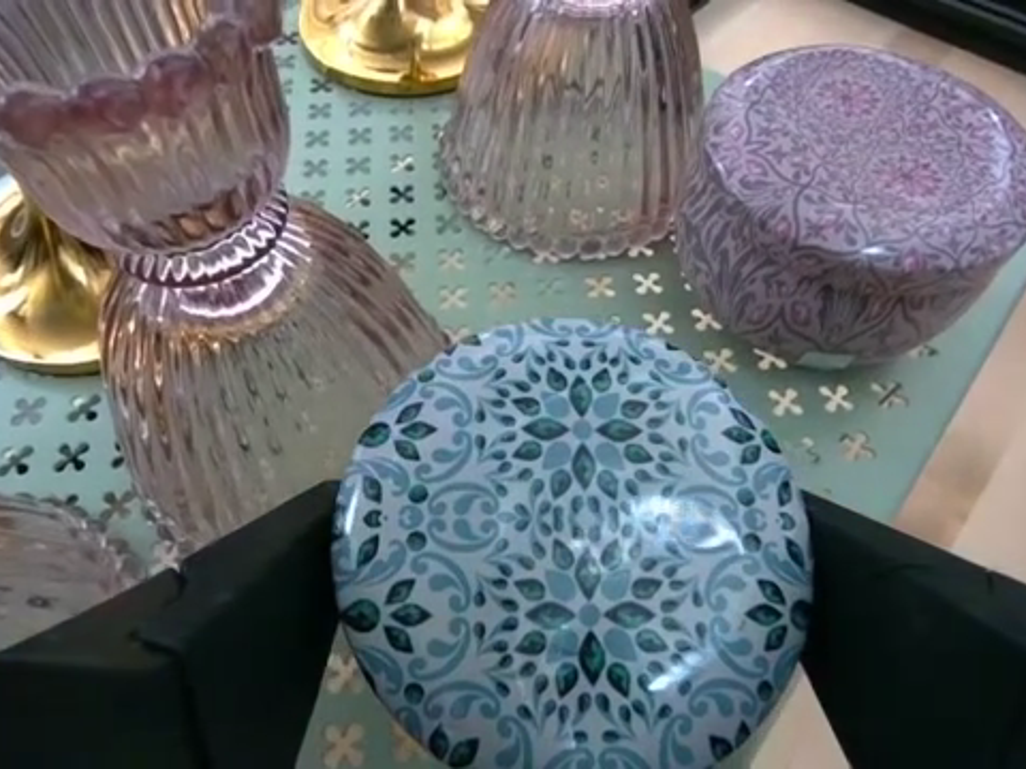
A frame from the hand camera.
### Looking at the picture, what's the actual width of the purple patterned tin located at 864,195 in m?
0.054 meters.

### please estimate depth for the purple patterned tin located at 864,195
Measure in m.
0.115 meters.

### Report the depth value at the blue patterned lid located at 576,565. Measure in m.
0.079 meters.

